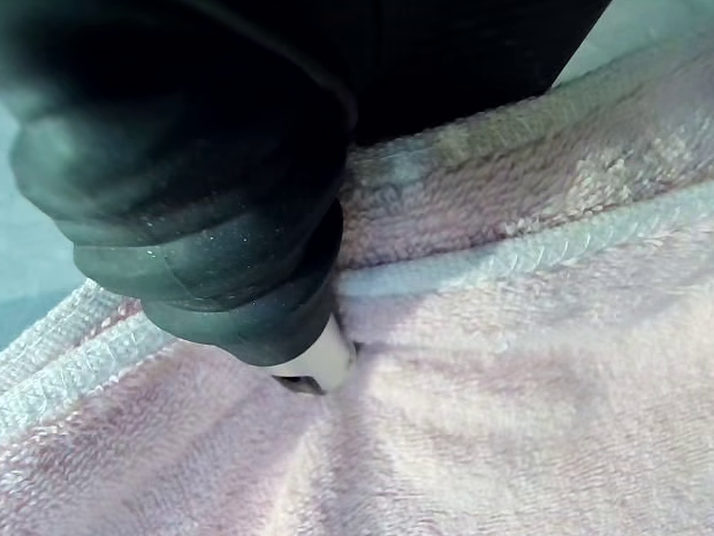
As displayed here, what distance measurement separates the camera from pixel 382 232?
0.070 m

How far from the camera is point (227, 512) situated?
9.7cm

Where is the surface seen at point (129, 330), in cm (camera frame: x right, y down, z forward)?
(-4.9, 1.3, 7.4)

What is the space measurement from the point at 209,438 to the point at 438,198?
8.5 cm

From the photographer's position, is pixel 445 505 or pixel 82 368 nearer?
pixel 82 368

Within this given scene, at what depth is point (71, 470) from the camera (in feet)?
0.249

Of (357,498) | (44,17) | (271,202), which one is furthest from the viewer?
(357,498)

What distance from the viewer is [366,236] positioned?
7.0 centimetres

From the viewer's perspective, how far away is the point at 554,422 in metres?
0.103

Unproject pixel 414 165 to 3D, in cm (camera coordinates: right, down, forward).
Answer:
(1.1, -1.9, 6.6)

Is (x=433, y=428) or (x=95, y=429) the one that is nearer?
(x=95, y=429)

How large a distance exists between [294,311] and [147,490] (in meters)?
0.072

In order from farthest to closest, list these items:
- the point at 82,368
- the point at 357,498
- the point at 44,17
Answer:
the point at 357,498, the point at 82,368, the point at 44,17

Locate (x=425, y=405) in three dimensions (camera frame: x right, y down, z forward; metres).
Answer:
(0.020, 0.040, 0.101)

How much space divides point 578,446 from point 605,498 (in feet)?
0.053

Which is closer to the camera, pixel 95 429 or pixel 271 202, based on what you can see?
pixel 271 202

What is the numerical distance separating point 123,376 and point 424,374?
2.94 inches

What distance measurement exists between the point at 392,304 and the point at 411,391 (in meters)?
0.034

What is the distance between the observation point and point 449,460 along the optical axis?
0.334 feet

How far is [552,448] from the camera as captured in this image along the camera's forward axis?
0.102 meters

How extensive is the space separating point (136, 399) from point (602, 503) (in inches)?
5.11

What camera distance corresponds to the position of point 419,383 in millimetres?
100

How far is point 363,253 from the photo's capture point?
72mm
